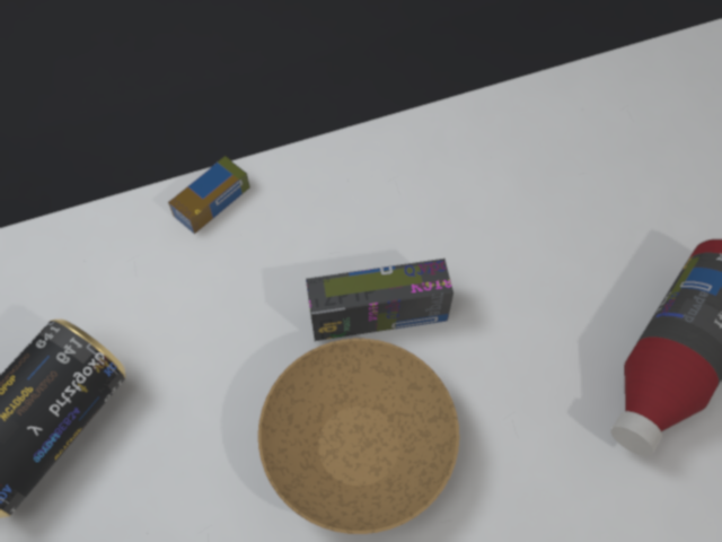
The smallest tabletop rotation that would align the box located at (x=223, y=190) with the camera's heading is 42°.
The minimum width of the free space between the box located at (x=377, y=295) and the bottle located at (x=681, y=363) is 129 mm.
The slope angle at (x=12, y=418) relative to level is 17°.
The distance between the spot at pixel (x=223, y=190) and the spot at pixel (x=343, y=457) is 238 mm.
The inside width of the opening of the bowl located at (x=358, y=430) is 130 mm.
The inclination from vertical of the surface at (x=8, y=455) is 50°.
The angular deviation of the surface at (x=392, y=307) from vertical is 1°.
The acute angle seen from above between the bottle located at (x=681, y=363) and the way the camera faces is 37°.
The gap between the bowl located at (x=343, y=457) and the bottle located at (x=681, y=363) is 104 mm.
